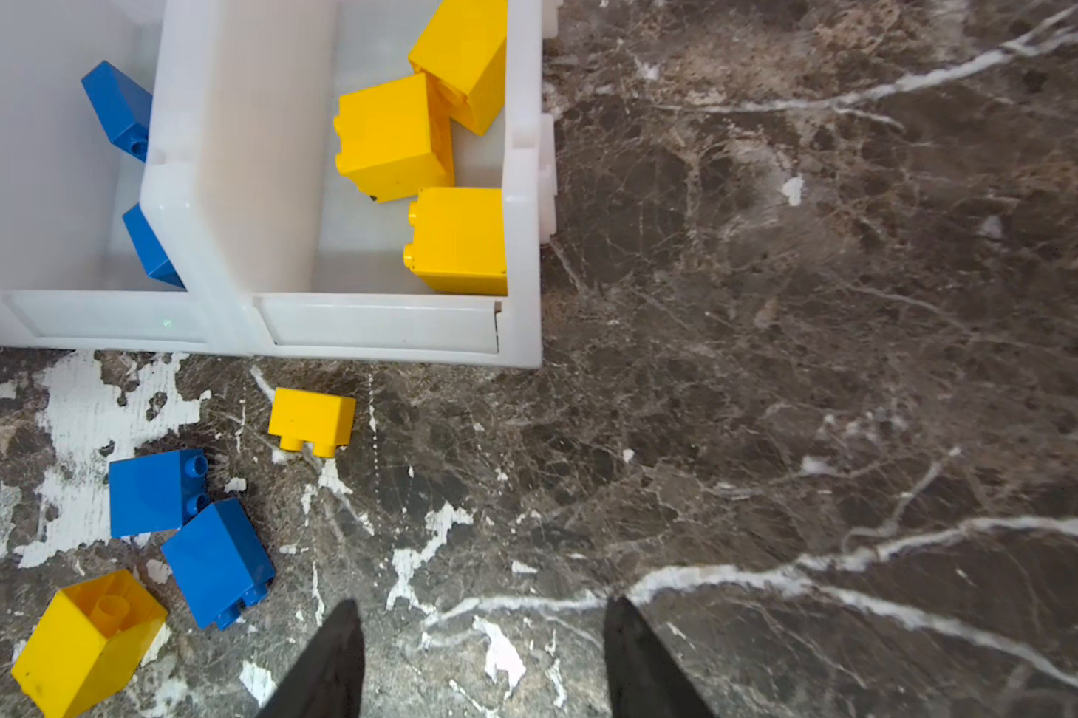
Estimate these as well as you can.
To help someone find the smaller yellow brick @ (309,414), should I tell them to look left of the small yellow lego @ (103,621) in the image?
no
If the photo were cut along a vertical line running between the smaller yellow brick @ (309,414) and the small yellow lego @ (103,621), which piece would hold the small yellow lego @ (103,621), the right or left one?
left
